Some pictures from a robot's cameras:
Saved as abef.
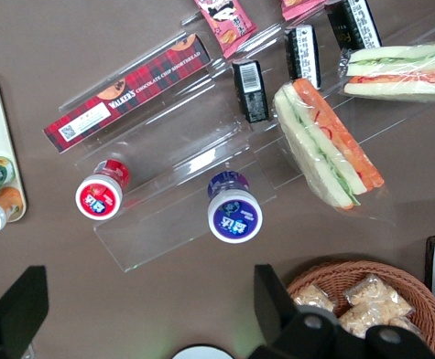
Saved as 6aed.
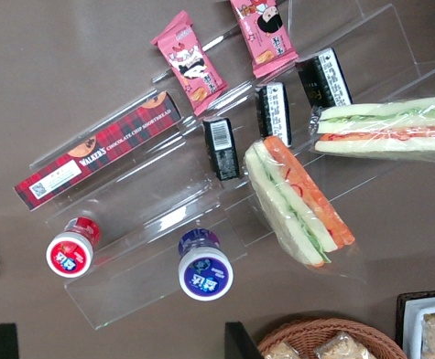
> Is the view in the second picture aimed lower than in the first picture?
no
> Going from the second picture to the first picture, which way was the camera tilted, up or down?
down
